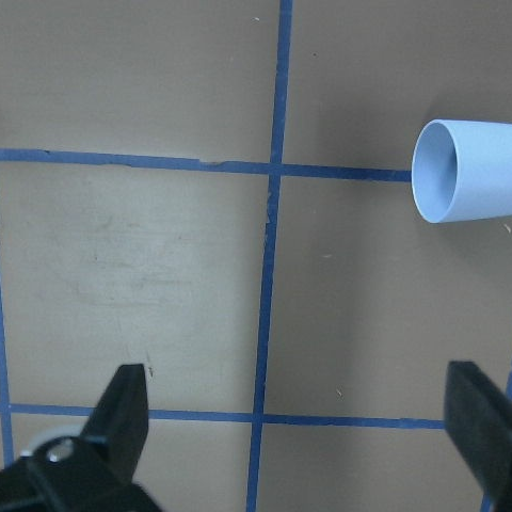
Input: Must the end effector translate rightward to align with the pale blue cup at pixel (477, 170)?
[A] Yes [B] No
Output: A
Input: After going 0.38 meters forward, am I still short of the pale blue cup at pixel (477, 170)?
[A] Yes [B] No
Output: B
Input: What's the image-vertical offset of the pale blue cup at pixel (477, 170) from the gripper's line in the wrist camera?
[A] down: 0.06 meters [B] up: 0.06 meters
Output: B
